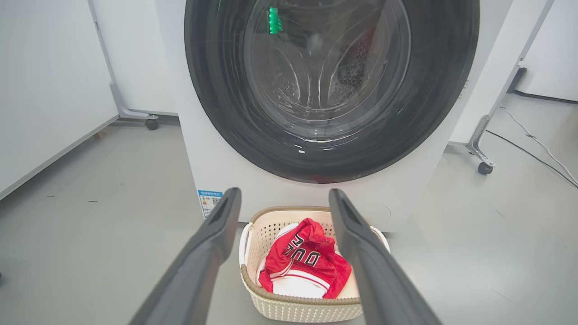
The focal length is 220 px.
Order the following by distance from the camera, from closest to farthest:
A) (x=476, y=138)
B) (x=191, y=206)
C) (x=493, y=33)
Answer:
(x=493, y=33)
(x=191, y=206)
(x=476, y=138)

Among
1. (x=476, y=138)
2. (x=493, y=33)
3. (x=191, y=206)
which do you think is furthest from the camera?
(x=476, y=138)

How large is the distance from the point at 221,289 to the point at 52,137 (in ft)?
2.558

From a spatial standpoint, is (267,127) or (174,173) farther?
(174,173)

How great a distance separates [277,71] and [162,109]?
0.883 metres

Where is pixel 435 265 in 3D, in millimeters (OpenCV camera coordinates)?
(396, 288, 585)

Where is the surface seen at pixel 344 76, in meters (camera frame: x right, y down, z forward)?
(0.118, -0.170, 0.460)

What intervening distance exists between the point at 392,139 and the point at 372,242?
15.74 inches

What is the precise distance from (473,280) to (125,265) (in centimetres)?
87.2

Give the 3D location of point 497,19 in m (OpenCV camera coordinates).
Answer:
(0.342, -0.228, 0.342)

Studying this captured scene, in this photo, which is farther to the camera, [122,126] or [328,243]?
[122,126]

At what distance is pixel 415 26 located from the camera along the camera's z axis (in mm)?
364

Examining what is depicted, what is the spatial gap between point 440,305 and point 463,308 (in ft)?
0.178

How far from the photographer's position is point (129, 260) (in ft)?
1.766

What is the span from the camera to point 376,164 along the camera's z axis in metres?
0.454

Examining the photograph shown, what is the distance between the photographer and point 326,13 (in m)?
0.402

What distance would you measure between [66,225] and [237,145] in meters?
0.581

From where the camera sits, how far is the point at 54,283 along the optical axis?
47.3cm

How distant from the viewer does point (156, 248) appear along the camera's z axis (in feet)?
1.880

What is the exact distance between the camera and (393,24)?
381mm

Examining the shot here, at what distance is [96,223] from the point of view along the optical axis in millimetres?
622

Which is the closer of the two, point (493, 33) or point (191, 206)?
point (493, 33)

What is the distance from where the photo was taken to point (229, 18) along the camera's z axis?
1.213 ft
